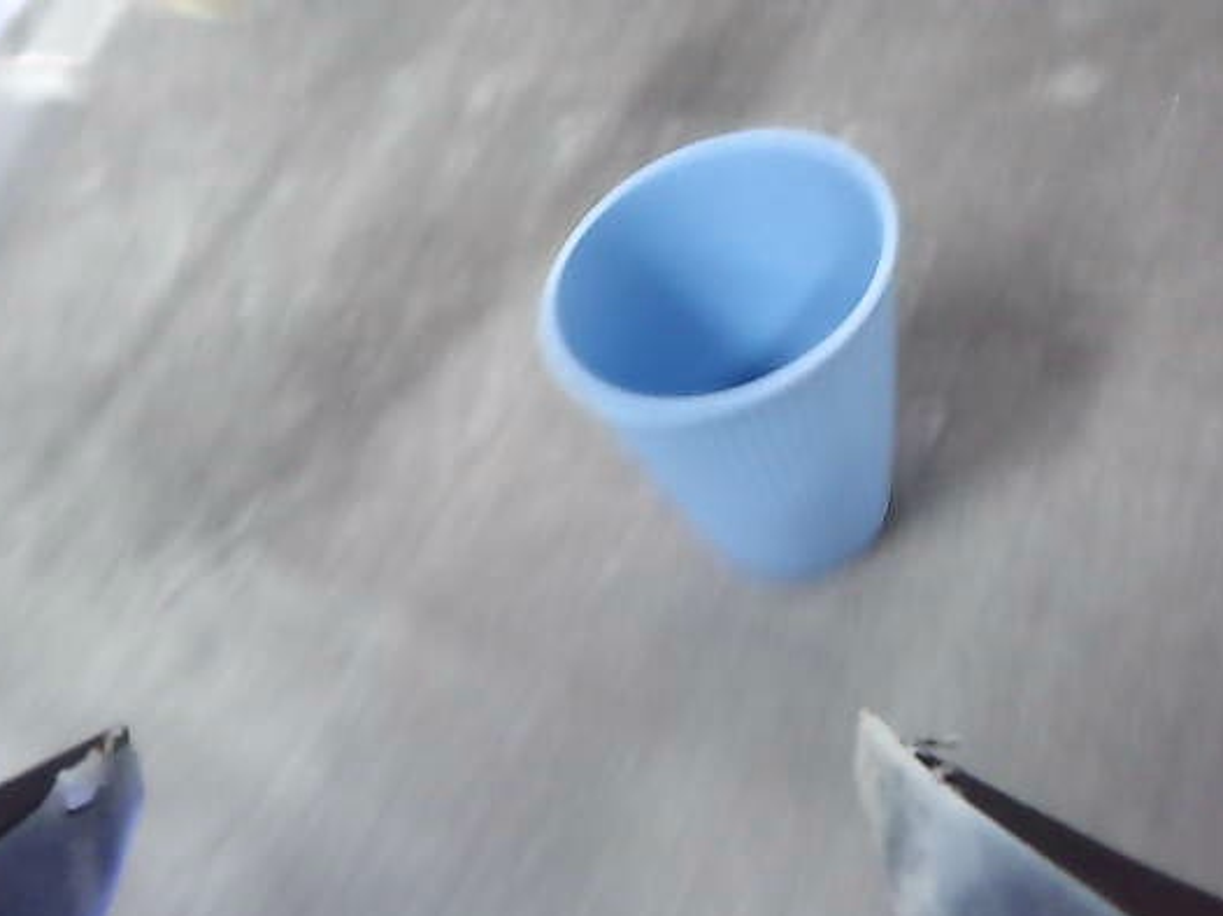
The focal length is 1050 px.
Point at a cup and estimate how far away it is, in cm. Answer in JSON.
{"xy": [719, 296], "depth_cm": 29.3}
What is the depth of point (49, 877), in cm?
10.6
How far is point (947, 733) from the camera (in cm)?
27.7
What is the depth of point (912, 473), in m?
0.317
